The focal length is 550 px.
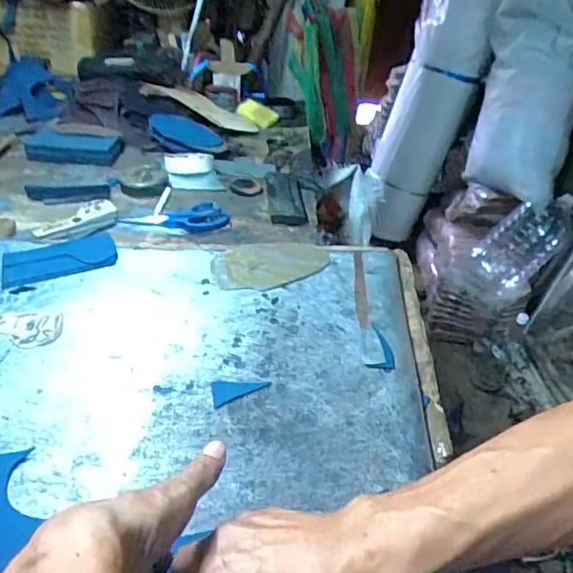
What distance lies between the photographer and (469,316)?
1893mm

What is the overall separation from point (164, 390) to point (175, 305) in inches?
4.84

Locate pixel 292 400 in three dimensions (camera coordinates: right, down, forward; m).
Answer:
(0.006, 0.108, 0.522)

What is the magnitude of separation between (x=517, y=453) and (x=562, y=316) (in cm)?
192.5

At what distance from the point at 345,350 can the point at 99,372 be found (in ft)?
0.82

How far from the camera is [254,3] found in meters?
1.68

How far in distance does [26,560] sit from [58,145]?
0.92 meters

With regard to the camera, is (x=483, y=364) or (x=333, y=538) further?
(x=483, y=364)

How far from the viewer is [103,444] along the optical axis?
477mm

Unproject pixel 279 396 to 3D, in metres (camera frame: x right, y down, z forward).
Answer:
(-0.007, 0.105, 0.527)

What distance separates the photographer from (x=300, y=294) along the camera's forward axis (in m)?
0.64

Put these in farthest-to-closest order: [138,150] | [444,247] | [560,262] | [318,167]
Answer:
1. [444,247]
2. [560,262]
3. [318,167]
4. [138,150]

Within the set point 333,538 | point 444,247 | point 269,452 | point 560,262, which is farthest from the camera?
point 444,247

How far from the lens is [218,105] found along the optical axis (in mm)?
1209

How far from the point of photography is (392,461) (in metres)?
0.47

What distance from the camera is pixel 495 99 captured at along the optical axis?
197.7cm

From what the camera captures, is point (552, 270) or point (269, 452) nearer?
point (269, 452)

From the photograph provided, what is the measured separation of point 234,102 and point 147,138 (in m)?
0.26

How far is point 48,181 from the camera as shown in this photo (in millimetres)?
853

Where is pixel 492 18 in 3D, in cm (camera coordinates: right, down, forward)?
(69.7, -90.6, 186.6)

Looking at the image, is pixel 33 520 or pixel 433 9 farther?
pixel 433 9

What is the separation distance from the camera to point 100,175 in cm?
88.0
